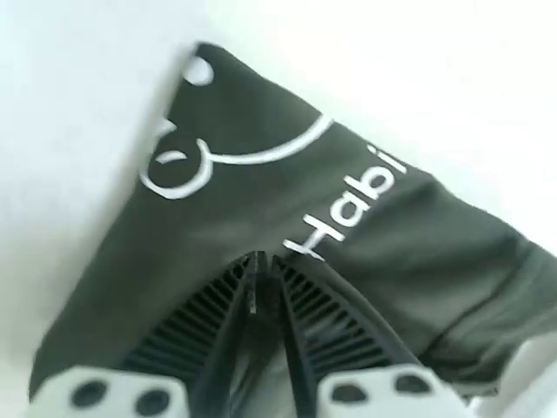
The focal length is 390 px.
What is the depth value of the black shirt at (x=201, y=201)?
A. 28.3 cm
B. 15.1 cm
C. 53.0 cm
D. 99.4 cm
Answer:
B.
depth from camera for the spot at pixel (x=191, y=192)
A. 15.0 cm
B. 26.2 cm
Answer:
A.
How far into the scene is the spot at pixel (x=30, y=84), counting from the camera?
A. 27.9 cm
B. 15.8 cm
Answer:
B.
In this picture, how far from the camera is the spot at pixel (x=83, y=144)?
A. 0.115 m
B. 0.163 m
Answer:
B.
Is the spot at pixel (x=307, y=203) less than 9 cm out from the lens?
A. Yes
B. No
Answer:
B.
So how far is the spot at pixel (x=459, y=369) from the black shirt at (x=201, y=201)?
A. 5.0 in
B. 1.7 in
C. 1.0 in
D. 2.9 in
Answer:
A.
